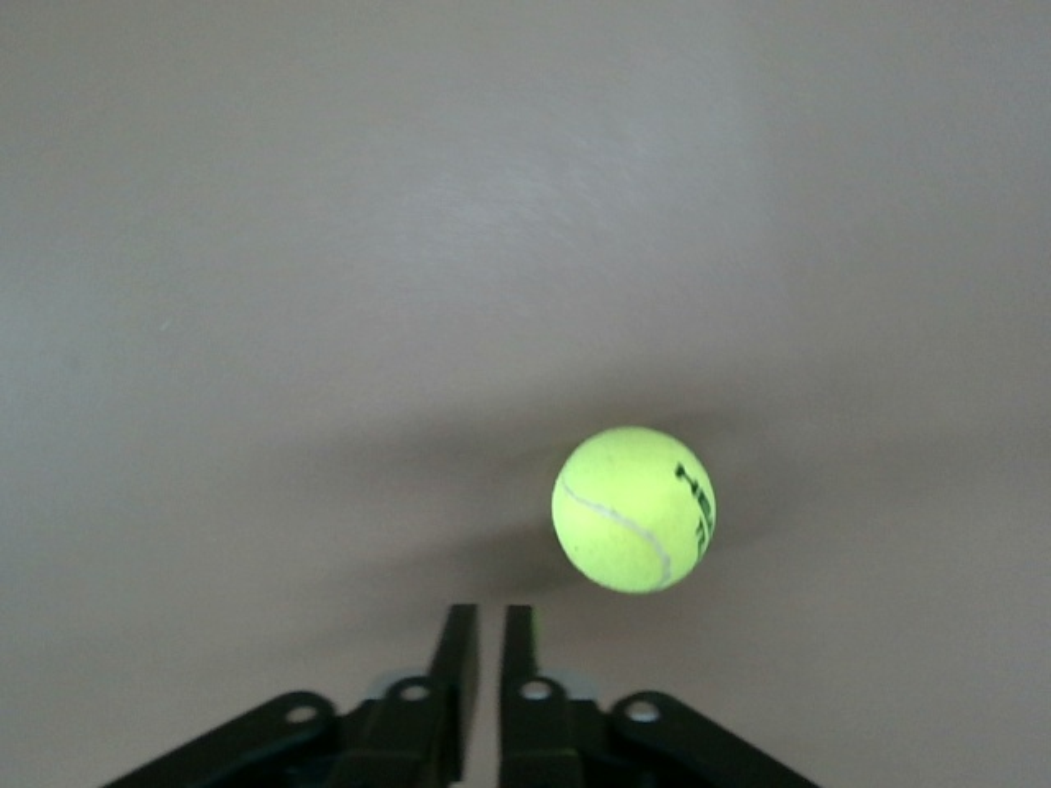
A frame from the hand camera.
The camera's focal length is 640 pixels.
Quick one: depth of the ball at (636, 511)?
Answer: 24.0 cm.
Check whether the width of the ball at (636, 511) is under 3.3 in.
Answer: Yes.
